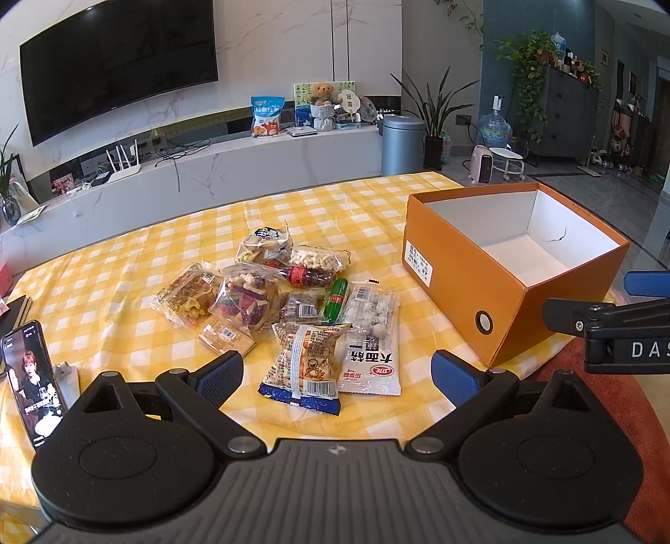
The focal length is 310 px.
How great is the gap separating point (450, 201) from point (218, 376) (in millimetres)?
392

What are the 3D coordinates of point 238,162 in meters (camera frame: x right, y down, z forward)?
(-0.509, -0.615, 1.496)

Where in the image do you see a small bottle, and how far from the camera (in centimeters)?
(310,276), 40.5 centimeters

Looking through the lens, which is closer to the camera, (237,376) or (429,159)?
(237,376)

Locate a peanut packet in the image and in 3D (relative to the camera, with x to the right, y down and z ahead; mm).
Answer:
(308,368), at (-25, 79, 273)

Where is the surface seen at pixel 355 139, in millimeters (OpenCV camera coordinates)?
(113, -798, 1644)

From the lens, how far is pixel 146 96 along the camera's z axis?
121.0 centimetres

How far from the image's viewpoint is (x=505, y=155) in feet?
5.90

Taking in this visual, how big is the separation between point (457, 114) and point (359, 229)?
2105 millimetres

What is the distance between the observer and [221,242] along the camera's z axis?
527 millimetres

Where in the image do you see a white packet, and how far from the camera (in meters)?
(371, 360), 0.316 meters

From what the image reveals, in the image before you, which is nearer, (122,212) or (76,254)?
(76,254)

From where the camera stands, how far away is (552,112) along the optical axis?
1.93 meters

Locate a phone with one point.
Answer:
(29, 377)

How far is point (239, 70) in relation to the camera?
55.08 inches

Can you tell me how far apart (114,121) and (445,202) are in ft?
5.98

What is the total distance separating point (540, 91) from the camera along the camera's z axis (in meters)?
1.84

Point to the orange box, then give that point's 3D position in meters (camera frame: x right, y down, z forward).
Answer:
(461, 285), at (0.139, 0.005, 0.328)

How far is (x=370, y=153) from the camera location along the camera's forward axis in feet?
5.64

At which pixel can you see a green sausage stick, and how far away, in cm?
(337, 298), 37.3 cm

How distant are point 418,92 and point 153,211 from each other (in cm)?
179.2

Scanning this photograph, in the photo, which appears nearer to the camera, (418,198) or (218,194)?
(418,198)

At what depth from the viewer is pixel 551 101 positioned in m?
1.85
